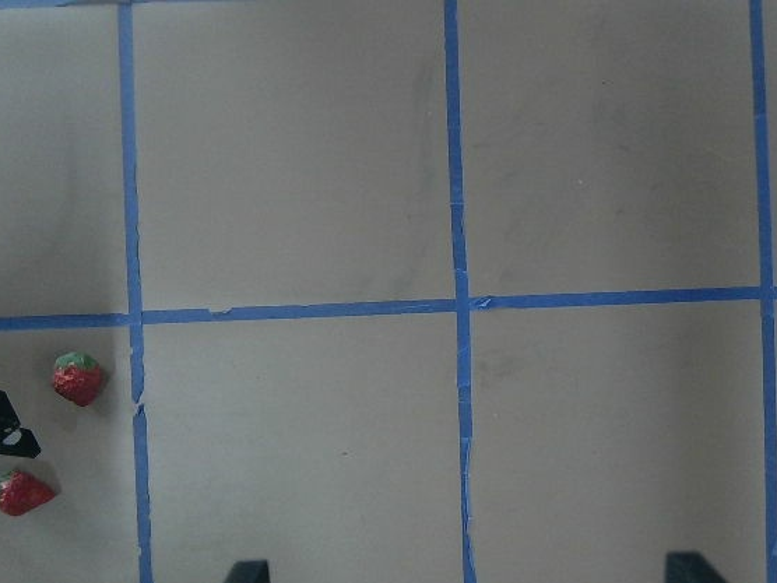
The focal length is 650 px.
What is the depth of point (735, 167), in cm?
49.3
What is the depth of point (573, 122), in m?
0.487
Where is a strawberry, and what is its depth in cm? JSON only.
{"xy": [78, 371], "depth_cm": 45.5}
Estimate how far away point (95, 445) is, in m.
0.481
